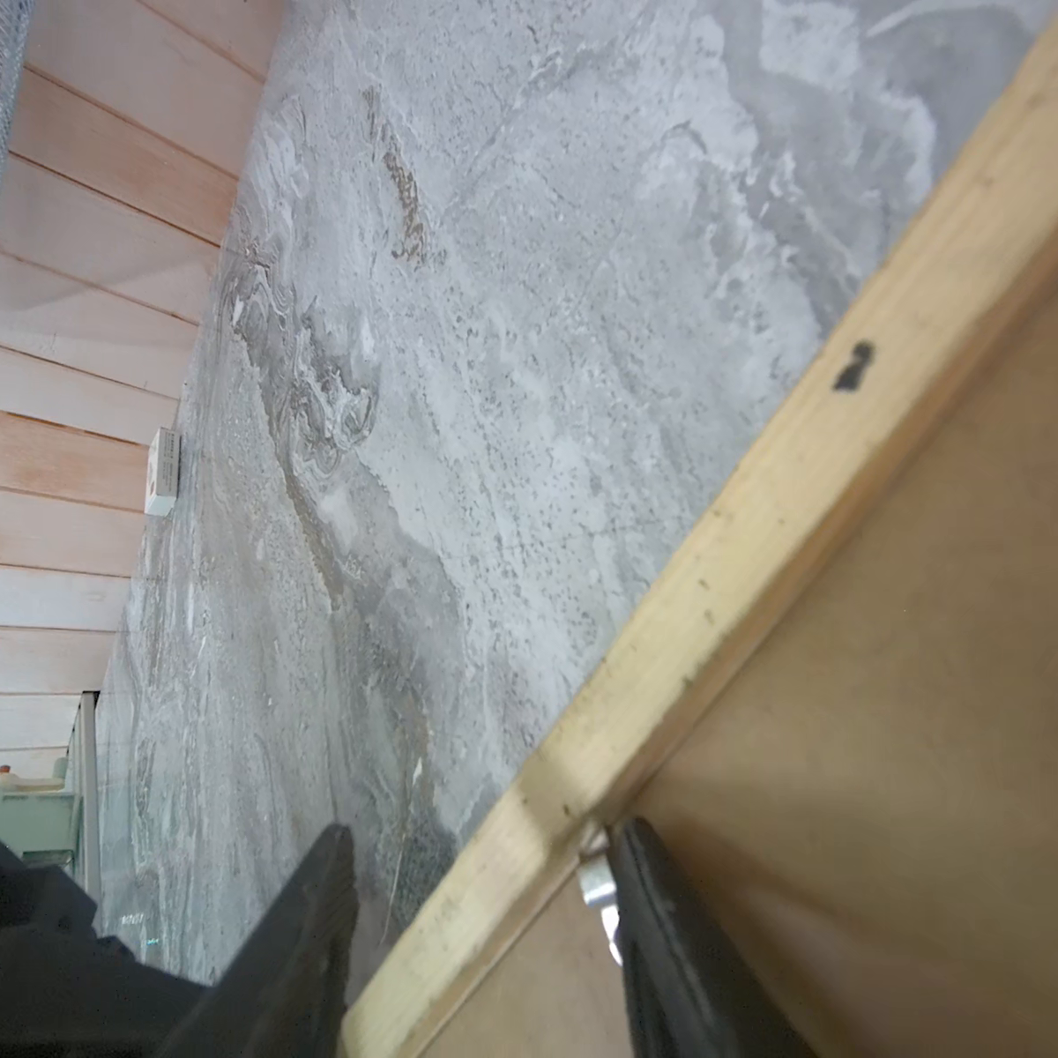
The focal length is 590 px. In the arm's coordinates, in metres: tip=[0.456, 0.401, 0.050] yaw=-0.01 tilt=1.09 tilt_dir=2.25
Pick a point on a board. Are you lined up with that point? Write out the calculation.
Board: at (1051, 642)
Where the gripper would land if it went straight down: (532, 844)
Offset right in the image: about 0.071 m
Offset up in the image: about 0.028 m
Image right, in the arm's axes = (cos(yaw), sin(yaw)) = (cos(-0.01), sin(-0.01)) = (1.000, -0.010)
Image up, in the arm's axes = (-sin(yaw), cos(yaw)) = (0.010, 1.000)
Move = offset right * image right + offset up * image up = 0.071 * (1.000, -0.010) + 0.028 * (0.010, 1.000) = (0.071, 0.027) m
Target = tip + move = (0.456, 0.401) + (0.071, 0.027) = (0.527, 0.428) m
Distance to move = sqrt(0.071^2 + 0.027^2) = 0.076 m
Lined up (within 0.02 m)? 0.076 >= 0.02, so no
